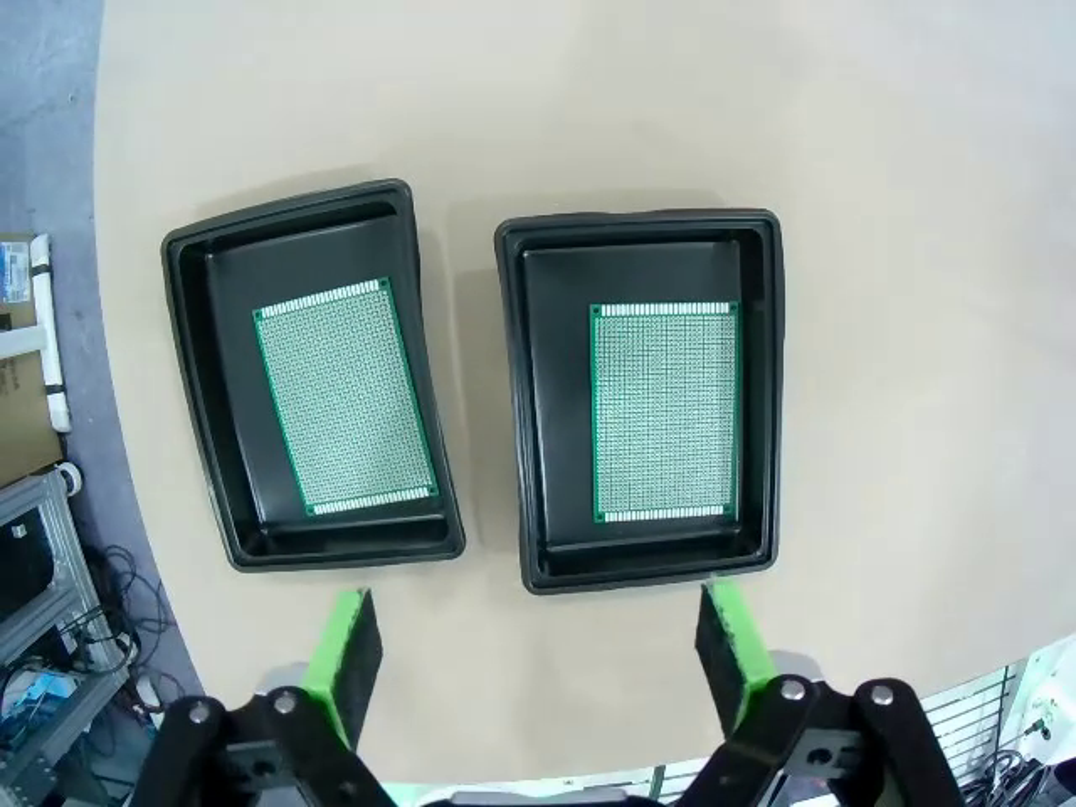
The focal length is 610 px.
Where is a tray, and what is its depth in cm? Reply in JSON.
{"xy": [574, 264], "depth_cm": 30.2}
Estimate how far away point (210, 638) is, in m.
0.348
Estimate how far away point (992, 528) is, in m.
0.347
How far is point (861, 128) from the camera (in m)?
0.288
